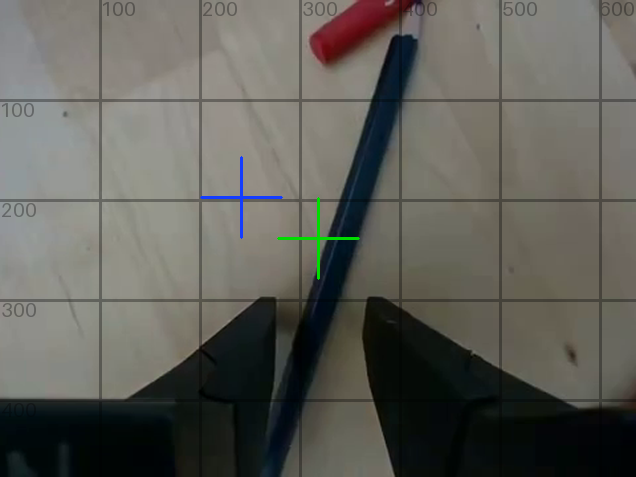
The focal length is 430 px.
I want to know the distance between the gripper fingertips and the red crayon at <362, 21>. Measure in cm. approx. 7.6 cm
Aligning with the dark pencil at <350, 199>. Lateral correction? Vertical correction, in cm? right: 0.6 cm / up: 2.9 cm
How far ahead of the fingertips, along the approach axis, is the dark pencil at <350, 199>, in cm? approx. 0.7 cm
